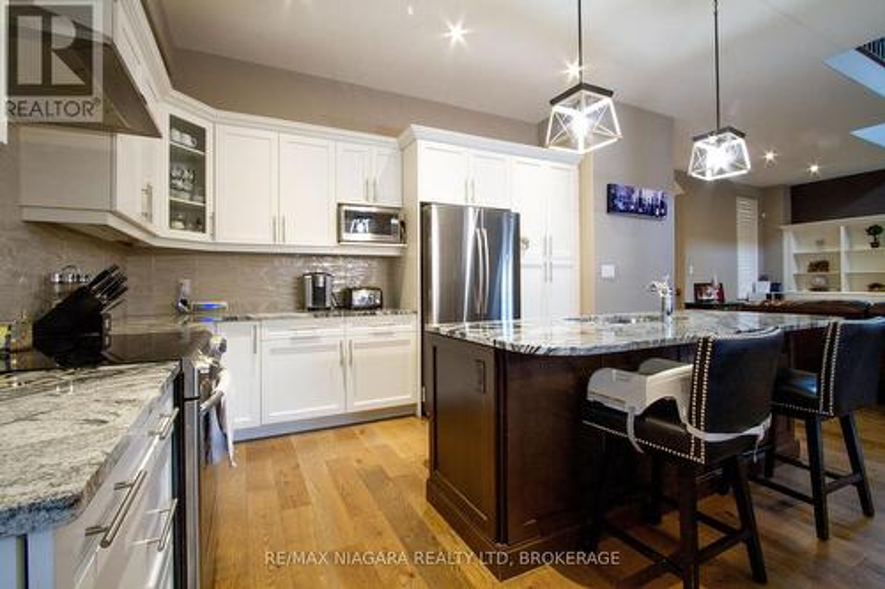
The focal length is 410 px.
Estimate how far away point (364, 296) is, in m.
3.50
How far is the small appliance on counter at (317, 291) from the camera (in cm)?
334.6
